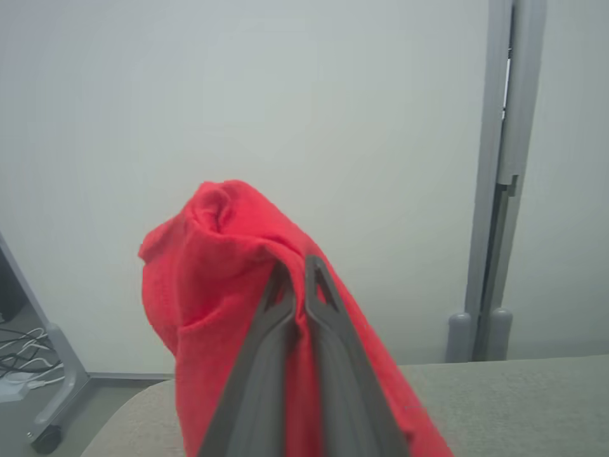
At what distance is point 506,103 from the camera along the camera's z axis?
445 mm

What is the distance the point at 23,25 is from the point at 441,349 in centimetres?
89.9

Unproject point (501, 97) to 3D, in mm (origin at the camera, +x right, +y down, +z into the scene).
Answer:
(275, -183, 433)

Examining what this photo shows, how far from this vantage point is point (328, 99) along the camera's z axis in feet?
1.482

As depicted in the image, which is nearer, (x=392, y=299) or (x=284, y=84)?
(x=284, y=84)

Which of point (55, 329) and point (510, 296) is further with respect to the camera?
point (55, 329)

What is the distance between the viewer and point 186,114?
1.579 ft

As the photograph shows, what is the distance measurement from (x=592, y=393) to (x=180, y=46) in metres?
0.631

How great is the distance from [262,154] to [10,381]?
4.049 ft

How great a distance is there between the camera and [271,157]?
49.3 cm

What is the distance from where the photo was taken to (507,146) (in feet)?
1.514

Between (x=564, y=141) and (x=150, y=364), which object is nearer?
(x=564, y=141)

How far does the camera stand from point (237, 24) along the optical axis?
0.426 metres

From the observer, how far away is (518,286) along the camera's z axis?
54.2 cm

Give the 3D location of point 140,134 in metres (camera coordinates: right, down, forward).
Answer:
(-0.263, -0.151, 0.500)

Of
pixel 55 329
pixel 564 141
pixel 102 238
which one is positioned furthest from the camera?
pixel 55 329

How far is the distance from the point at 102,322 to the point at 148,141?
0.441 metres

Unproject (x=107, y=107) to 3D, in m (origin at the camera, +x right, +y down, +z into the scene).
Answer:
(-0.310, -0.191, 0.489)

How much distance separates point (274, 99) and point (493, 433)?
46.6cm

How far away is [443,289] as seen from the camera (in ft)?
1.808

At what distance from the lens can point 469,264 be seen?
53.0 cm

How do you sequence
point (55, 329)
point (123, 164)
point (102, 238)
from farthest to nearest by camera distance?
1. point (55, 329)
2. point (102, 238)
3. point (123, 164)

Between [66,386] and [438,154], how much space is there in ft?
3.445
